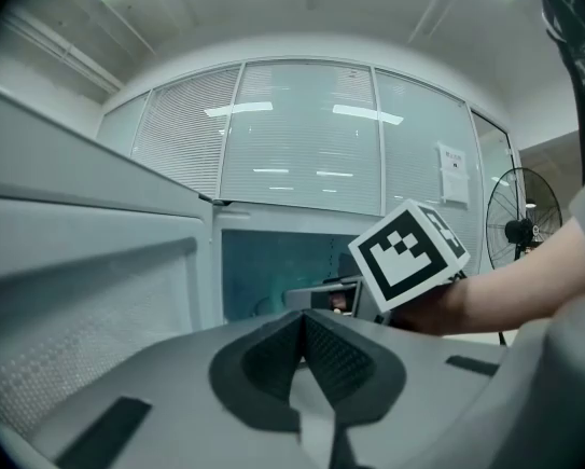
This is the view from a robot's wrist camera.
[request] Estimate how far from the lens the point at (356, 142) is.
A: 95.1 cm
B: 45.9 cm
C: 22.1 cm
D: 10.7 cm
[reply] A
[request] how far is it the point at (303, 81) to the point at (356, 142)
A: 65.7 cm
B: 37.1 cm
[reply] A
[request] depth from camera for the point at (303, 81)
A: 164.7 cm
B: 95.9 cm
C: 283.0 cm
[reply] B
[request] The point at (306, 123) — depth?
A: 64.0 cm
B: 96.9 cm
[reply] B
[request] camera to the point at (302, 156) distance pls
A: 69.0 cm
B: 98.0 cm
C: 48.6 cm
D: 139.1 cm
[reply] B
